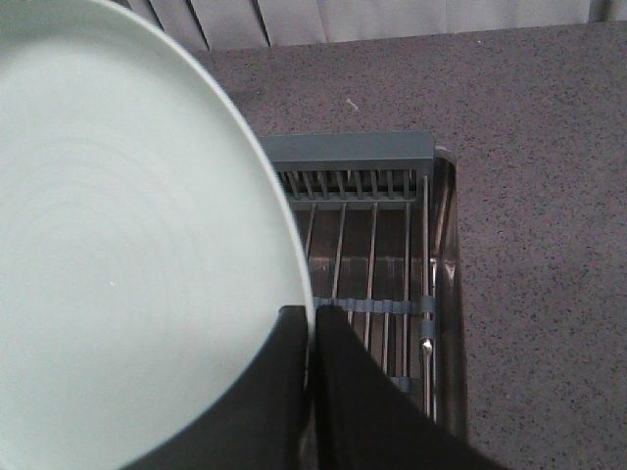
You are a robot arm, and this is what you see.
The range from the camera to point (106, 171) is 160mm.
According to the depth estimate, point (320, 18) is 572mm from the camera.
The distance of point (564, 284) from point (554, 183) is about 97mm.
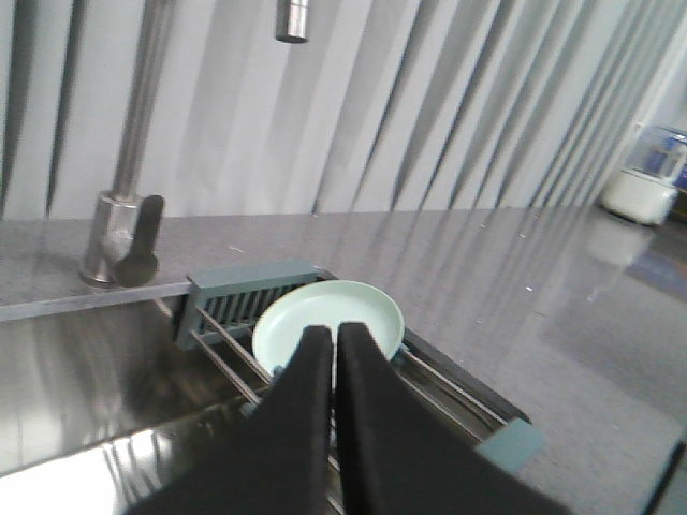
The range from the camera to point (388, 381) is 90mm.
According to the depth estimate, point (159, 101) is 652mm from the camera.
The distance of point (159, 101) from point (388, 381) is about 632mm.
